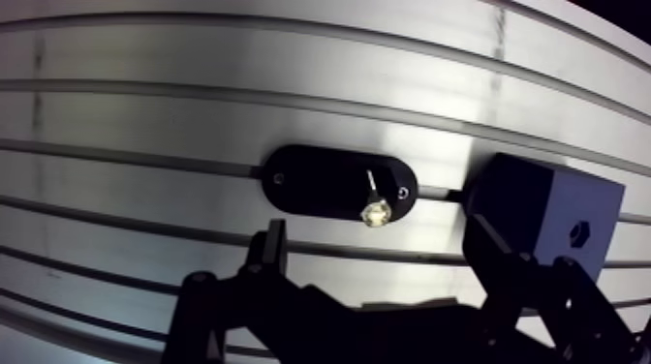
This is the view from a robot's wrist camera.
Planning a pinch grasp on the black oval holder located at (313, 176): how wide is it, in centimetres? 4.4 cm
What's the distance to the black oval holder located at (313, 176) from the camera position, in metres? 0.234 m
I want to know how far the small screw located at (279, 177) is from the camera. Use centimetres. 23.8 cm
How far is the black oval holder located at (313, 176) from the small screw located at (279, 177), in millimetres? 22 mm
